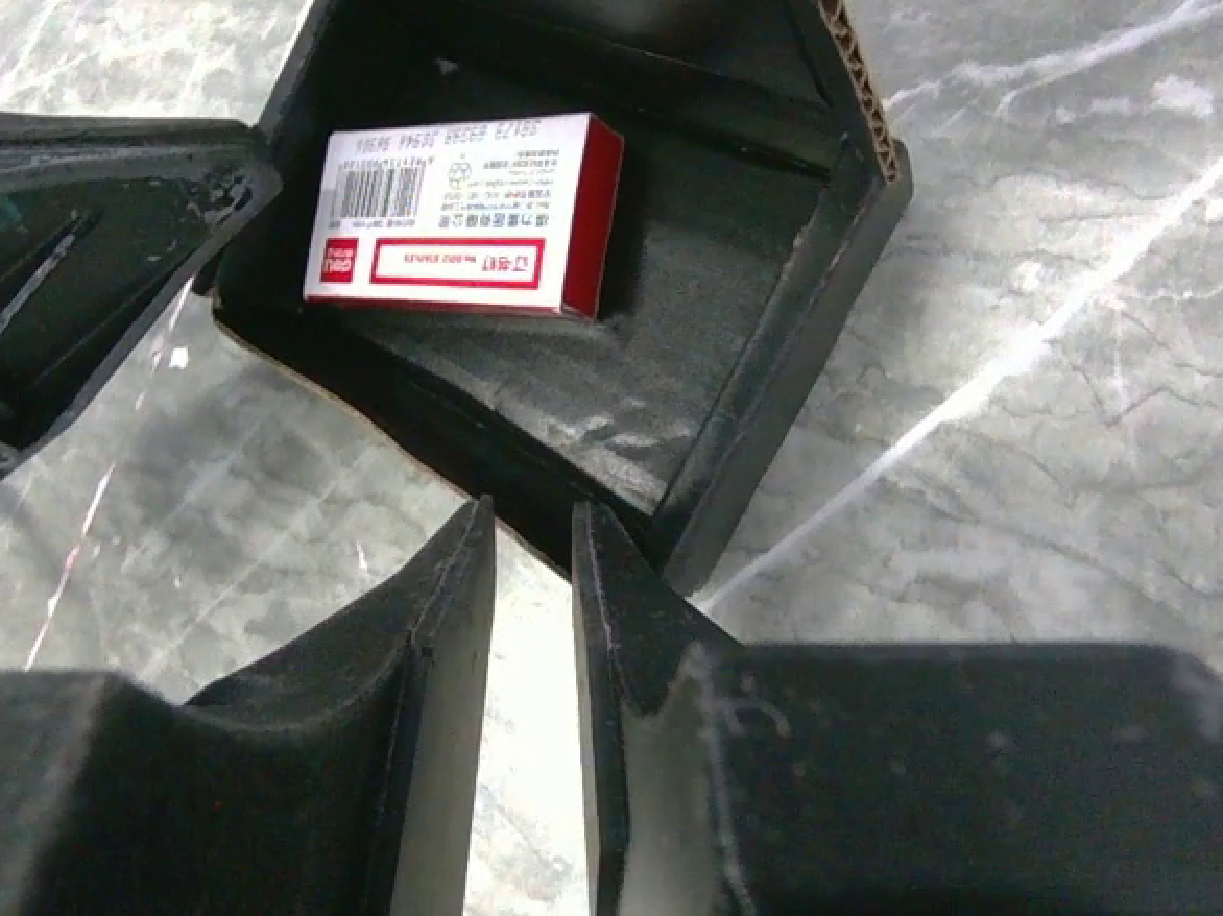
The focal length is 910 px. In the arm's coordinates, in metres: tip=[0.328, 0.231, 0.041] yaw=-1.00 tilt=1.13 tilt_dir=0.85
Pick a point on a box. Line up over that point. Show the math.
Box: pixel (466, 207)
Spot straight below the gripper: (623, 532)
Gap right in the picture ≈ -0.022 m
Gap up in the picture ≈ 0.063 m
Picture right, in the arm's axes = (cos(yaw), sin(yaw)) = (cos(-1.00), sin(-1.00)) = (0.540, -0.841)
Picture up, in the arm's axes = (-sin(yaw), cos(yaw)) = (0.841, 0.540)
Move = gap right × picture right + gap up × picture up = -0.022 × (0.540, -0.841) + 0.063 × (0.841, 0.540) = (0.041, 0.053) m
Target = tip + move = (0.328, 0.231) + (0.041, 0.053) = (0.369, 0.284) m
Distance to move = √(0.041² + 0.053²) = 0.067 m
Lined up before moving (within 0.02 m)? 0.067 ≥ 0.02, so no
